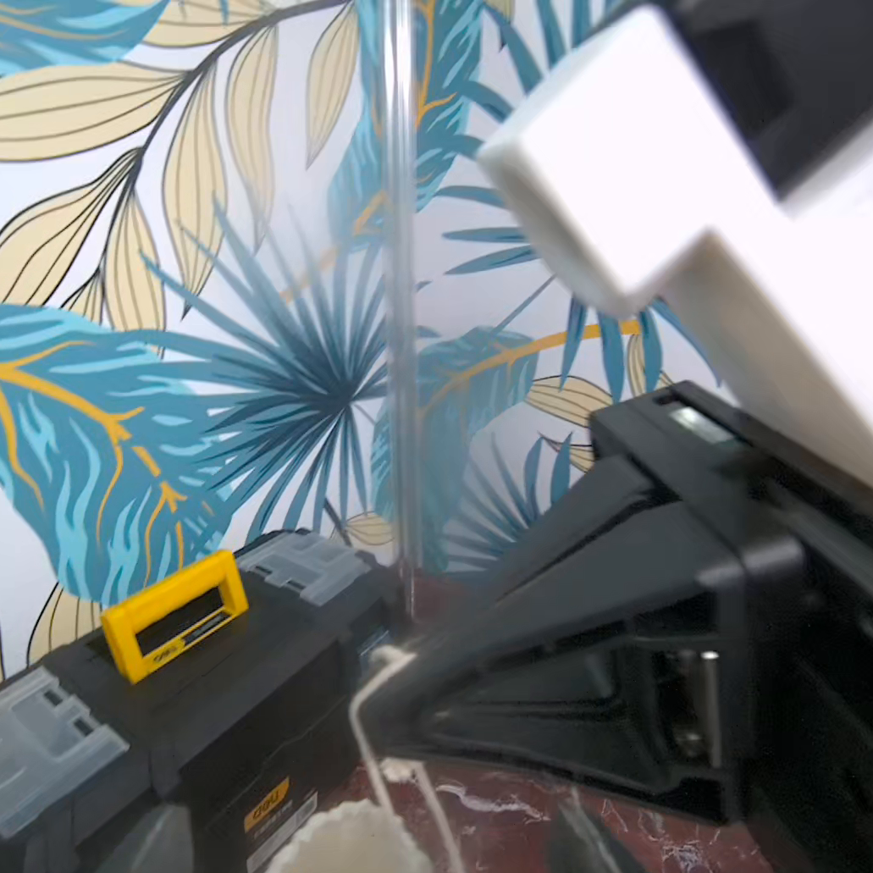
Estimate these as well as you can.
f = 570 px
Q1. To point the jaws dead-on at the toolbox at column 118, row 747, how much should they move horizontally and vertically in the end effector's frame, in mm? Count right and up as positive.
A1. (-170, -227)

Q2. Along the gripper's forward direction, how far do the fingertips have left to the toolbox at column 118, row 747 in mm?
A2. 217

